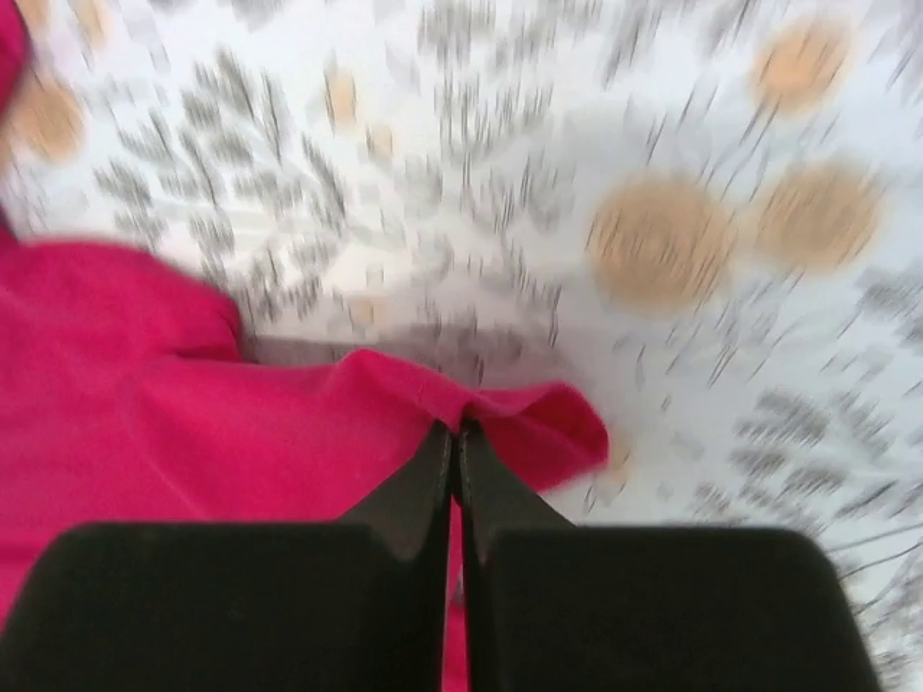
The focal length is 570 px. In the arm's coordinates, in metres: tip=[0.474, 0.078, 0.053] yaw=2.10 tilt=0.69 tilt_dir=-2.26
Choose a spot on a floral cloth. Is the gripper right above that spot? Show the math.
Floral cloth: at (649, 202)
Where the gripper would land: (488, 388)
Offset right in the image ≈ 0.046 m
Offset up in the image ≈ 0.057 m
Image right, in the arm's axes = (cos(yaw), sin(yaw)) = (cos(2.10), sin(2.10)) = (-0.505, 0.863)
Image up, in the arm's axes = (-sin(yaw), cos(yaw)) = (-0.863, -0.505)
Move = offset right × image right + offset up × image up = 0.046 × (-0.505, 0.863) + 0.057 × (-0.863, -0.505) = (-0.072, 0.011) m
New position = tip + move = (0.474, 0.078) + (-0.072, 0.011) = (0.402, 0.089) m
Distance to move = √((-0.072)² + 0.011²) = 0.073 m
Lined up (within 0.02 m)? 0.073 ≥ 0.02, so no
